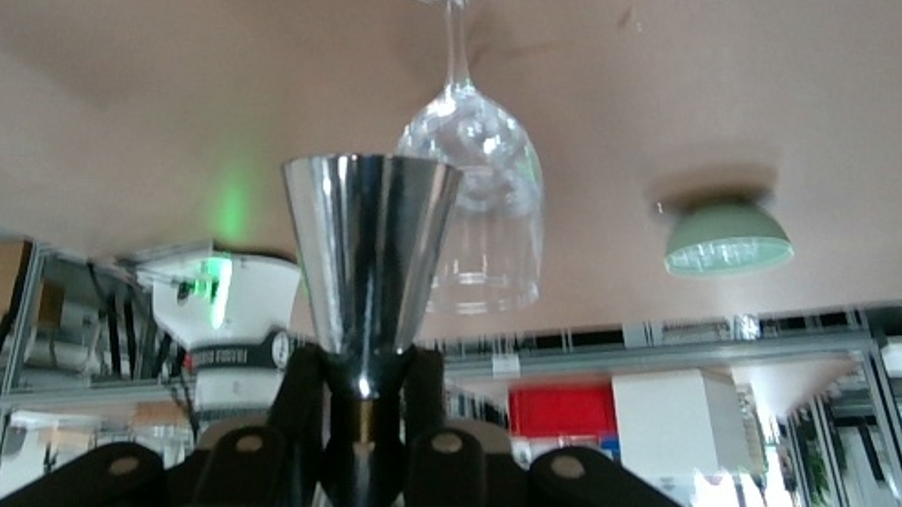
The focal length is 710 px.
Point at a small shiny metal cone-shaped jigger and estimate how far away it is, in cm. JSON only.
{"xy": [369, 214], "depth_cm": 13.6}
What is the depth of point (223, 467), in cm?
11.1
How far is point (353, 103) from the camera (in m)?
0.559
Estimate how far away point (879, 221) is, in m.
0.849
